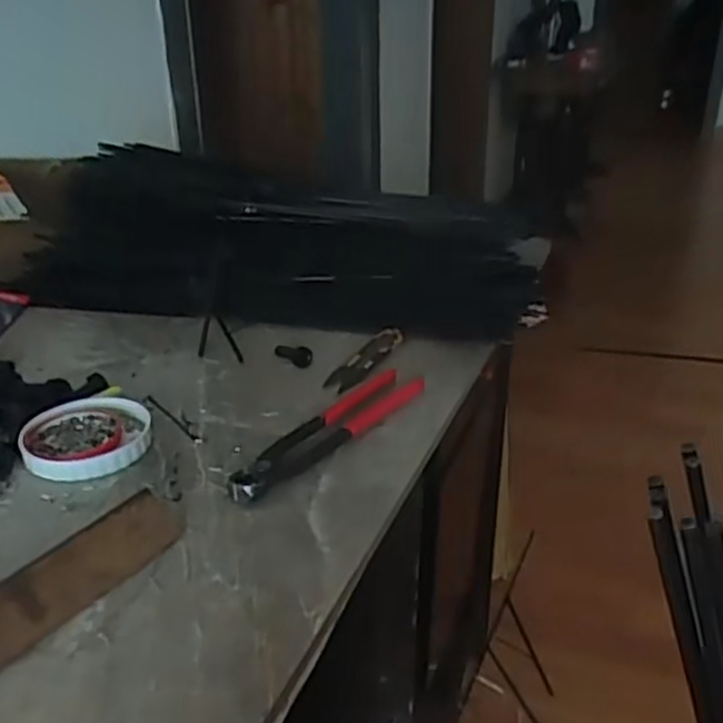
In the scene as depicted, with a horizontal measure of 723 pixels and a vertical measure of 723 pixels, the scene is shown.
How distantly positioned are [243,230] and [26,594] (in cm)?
57.1

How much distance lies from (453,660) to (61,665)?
44.81 inches

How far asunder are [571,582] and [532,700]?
0.389 meters

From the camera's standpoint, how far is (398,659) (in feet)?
3.278

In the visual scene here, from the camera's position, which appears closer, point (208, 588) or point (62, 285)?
point (208, 588)

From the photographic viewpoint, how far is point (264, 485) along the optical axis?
1.629 feet

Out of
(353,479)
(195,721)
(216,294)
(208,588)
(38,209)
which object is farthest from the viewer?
(38,209)

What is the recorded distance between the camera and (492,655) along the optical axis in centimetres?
142.4

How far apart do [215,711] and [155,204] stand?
683 mm

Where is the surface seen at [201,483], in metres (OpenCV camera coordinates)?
(-0.109, 0.083, 0.518)

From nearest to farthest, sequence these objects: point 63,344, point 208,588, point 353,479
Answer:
point 208,588 < point 353,479 < point 63,344

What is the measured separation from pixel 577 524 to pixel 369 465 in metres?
1.257

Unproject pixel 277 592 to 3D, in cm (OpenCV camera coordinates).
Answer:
(-4.7, 12.8, 42.1)

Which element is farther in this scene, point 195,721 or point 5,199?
point 5,199

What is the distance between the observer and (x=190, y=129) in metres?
1.413

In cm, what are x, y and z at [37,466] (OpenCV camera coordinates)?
(-22.5, 7.3, 52.7)

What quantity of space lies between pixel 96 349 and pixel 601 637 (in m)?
1.159

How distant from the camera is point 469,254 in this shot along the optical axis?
796 millimetres

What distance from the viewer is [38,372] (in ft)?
2.234

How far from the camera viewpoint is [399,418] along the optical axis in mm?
594

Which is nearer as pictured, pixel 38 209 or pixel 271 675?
pixel 271 675

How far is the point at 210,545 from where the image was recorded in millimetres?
458

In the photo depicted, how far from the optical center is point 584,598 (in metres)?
1.666
